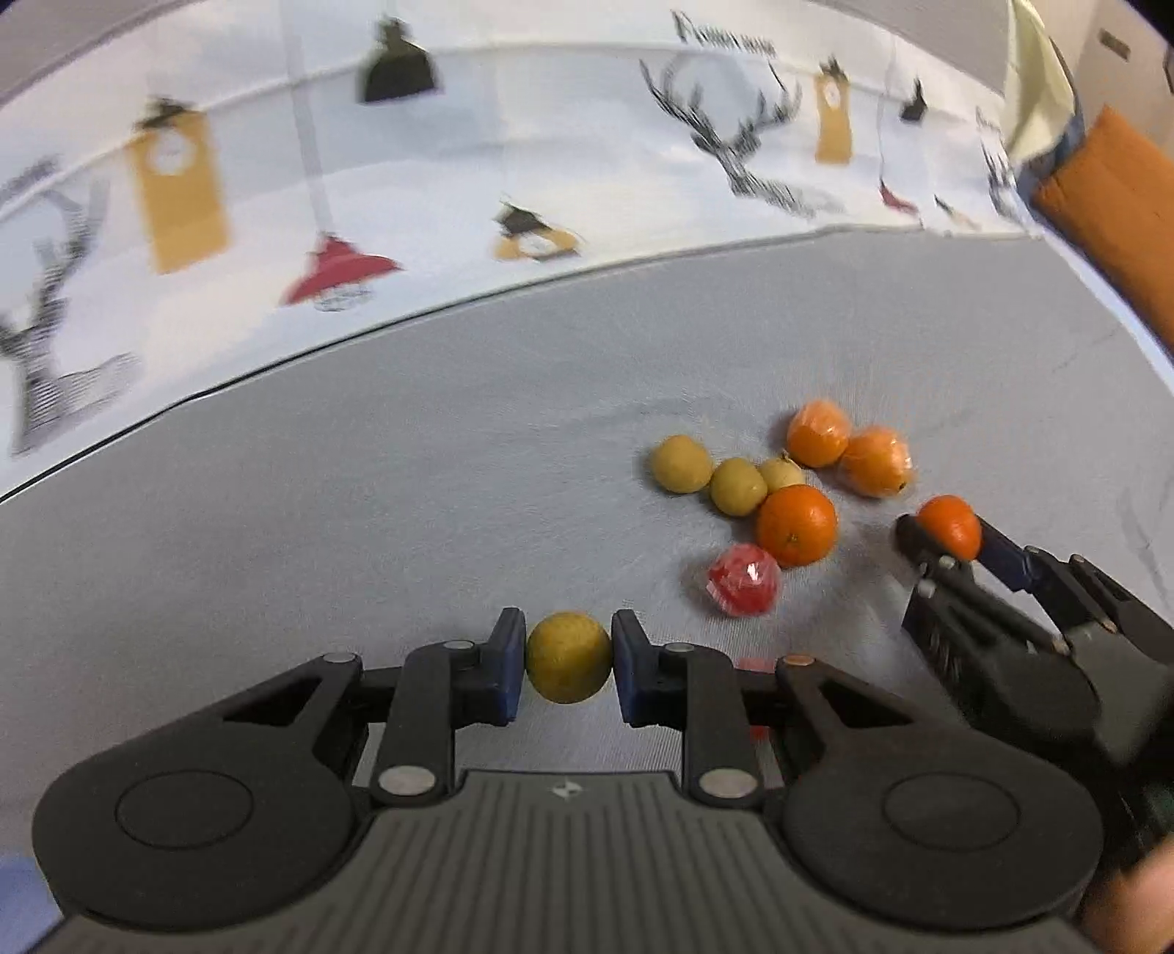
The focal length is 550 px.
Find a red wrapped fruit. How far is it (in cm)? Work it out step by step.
Position in the image: (743, 578)
Edges: (725, 613), (763, 551)
Size in pixels = sqrt((763 - 725)^2 + (613 - 551)^2) = 73 px
True size ≈ 2.9 cm
Depth = focal length * true size / size in pixels = 550 * 2.9 / 73 = 21.8 cm
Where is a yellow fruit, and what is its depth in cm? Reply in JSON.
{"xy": [567, 657], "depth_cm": 12.7}
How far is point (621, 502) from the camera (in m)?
0.245
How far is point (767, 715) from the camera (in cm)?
9.1
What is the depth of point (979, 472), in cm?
27.4
